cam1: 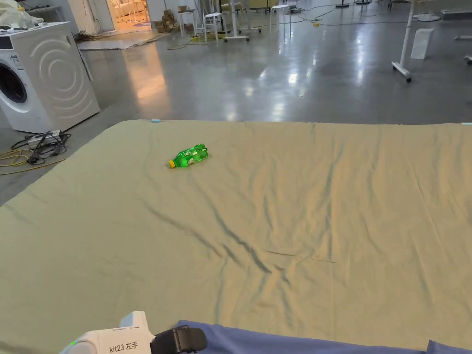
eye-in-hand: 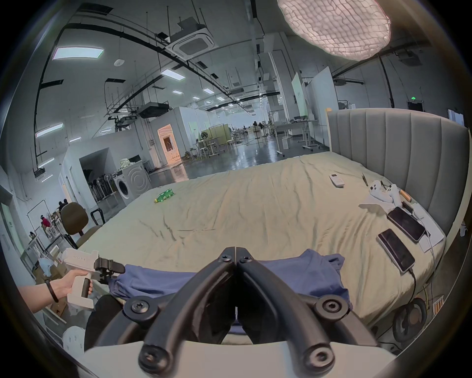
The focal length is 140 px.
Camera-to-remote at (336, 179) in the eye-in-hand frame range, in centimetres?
58.3 cm

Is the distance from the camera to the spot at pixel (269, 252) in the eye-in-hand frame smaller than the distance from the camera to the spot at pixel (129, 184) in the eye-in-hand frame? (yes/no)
Yes

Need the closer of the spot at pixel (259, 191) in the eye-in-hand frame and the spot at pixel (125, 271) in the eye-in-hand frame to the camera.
The spot at pixel (125, 271) in the eye-in-hand frame

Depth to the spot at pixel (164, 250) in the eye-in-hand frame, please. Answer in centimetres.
45.6 cm

